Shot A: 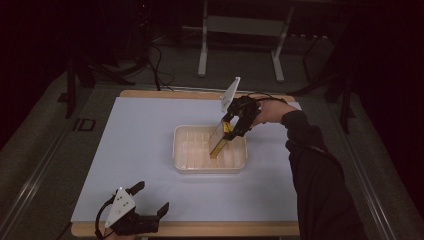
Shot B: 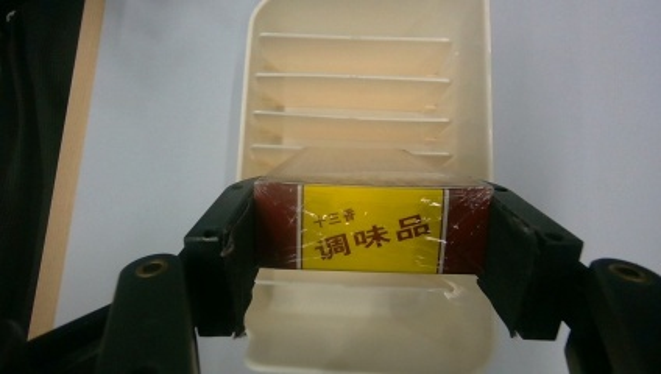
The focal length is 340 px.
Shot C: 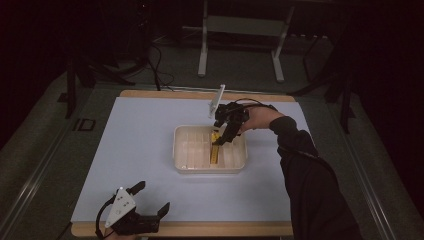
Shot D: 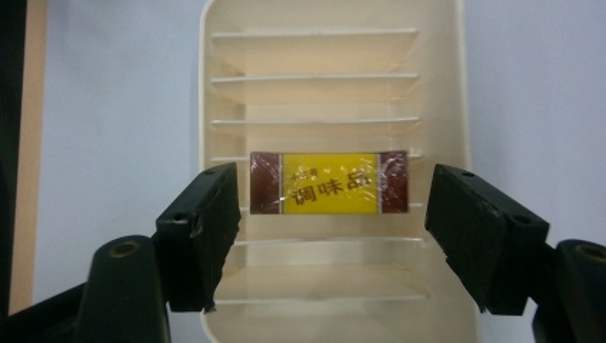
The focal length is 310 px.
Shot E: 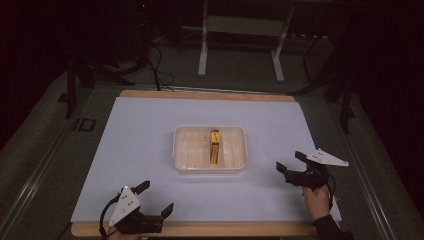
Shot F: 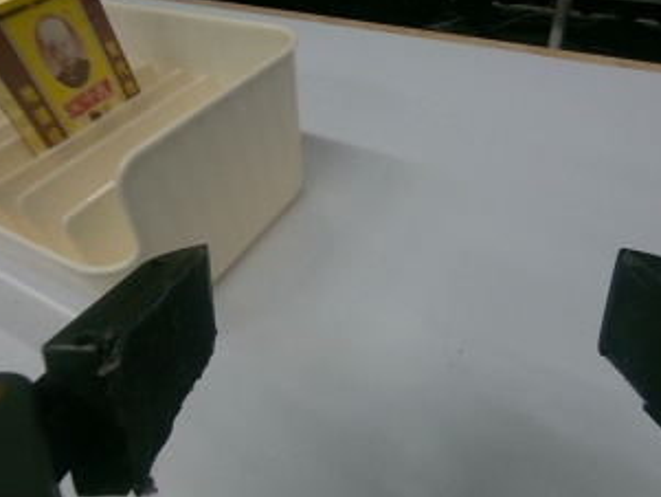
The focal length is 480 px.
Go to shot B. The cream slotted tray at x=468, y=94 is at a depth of 19.2 centimetres.
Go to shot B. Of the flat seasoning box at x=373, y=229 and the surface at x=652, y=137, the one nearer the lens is the flat seasoning box at x=373, y=229.
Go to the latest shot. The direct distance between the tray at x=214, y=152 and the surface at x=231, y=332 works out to 8.3 centimetres.
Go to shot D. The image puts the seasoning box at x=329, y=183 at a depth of 11.3 centimetres.
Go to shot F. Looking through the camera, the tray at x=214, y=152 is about 20.4 centimetres away.
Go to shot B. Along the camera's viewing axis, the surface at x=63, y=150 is 27.0 centimetres out.
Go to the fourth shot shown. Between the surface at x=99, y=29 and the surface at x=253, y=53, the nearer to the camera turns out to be the surface at x=253, y=53.
